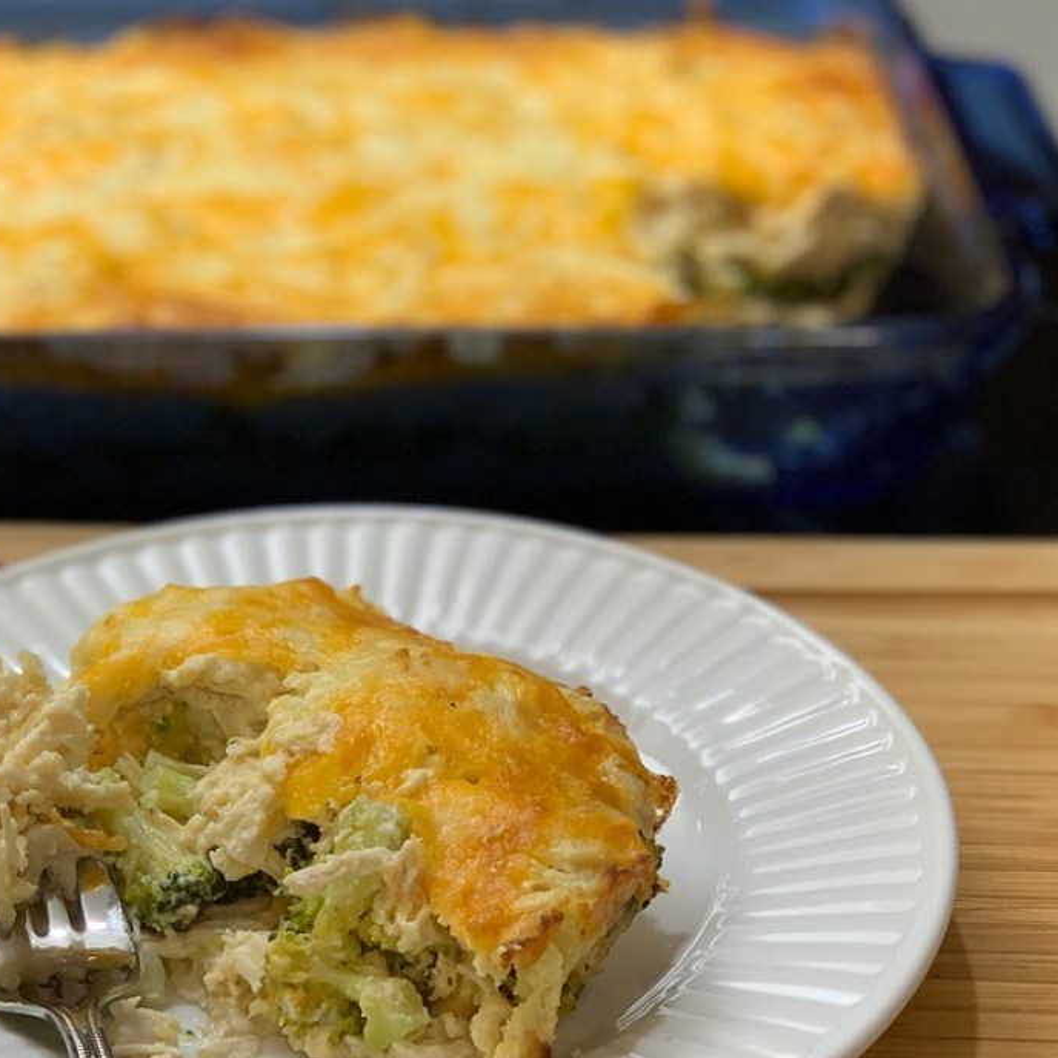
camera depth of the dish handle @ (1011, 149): 758 millimetres
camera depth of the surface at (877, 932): 476 millimetres
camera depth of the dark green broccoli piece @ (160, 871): 495 millimetres
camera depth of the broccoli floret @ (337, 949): 473 millimetres
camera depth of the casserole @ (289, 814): 483 millimetres
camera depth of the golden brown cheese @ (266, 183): 796 millimetres
